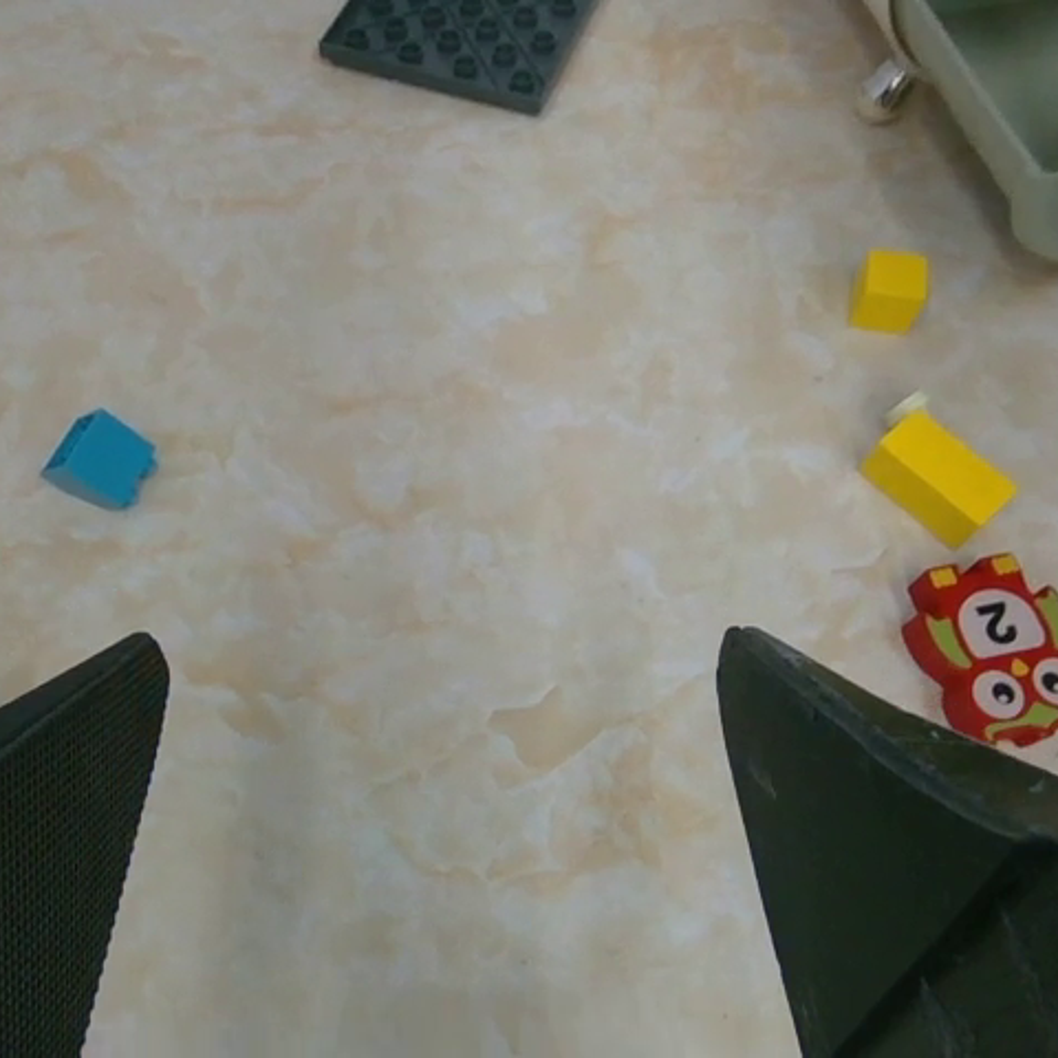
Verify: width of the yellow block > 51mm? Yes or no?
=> No
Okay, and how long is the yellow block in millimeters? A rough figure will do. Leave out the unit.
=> 52
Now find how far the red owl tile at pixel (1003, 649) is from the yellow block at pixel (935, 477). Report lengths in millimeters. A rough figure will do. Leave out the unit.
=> 70
